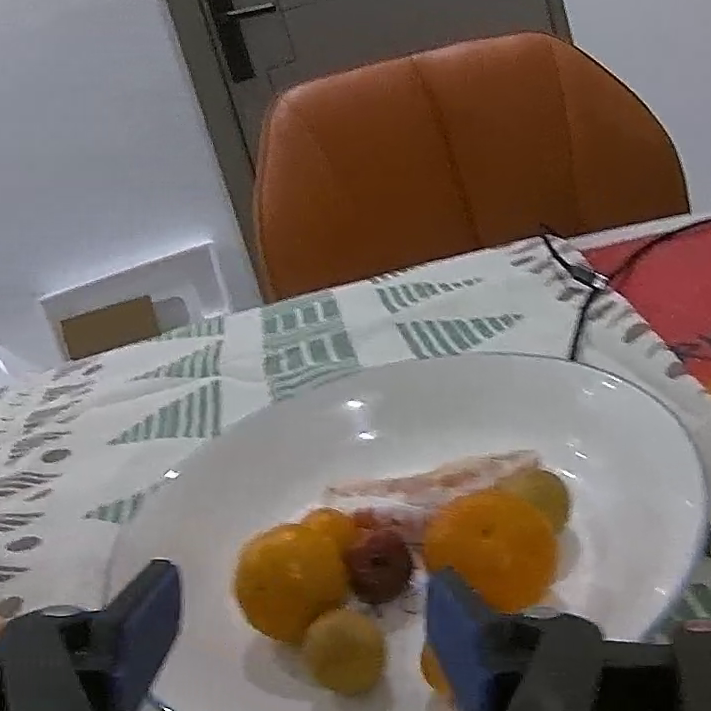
Toward which side of the frame must the white plate at (627, 439) be moved to get to the small red fruit at (380, 560)? Say left or right. Return JSON.
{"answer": "left"}
In the photo, is the small yellow fruit at (343, 649) further right or further left than the white plate at (627, 439)? Return JSON.
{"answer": "left"}
Does the small yellow fruit at (343, 649) measure under 5 cm across? Return JSON.
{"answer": true}
